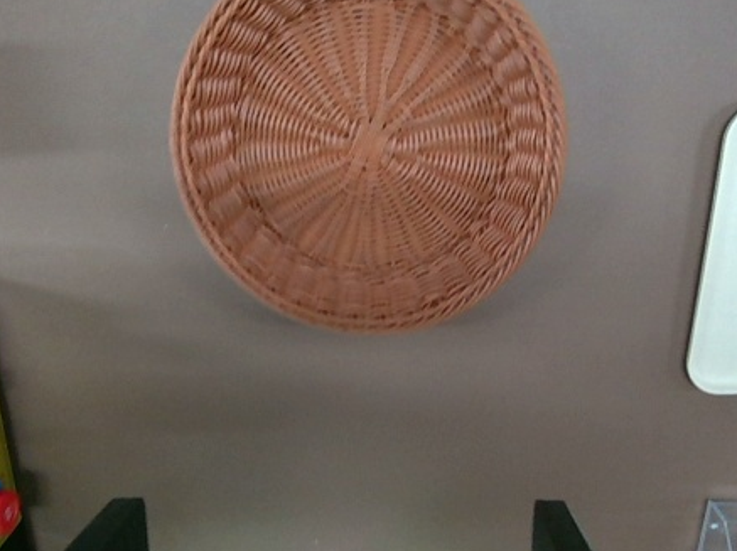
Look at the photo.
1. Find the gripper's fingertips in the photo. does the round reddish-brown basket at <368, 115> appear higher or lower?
The round reddish-brown basket at <368, 115> is higher in the photo.
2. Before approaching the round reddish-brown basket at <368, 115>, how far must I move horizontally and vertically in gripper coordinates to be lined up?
Move the gripper 6 millimeters to the left and 138 millimeters up.
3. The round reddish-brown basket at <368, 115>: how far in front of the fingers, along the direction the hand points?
Roughly 382 millimeters ahead of the tips.
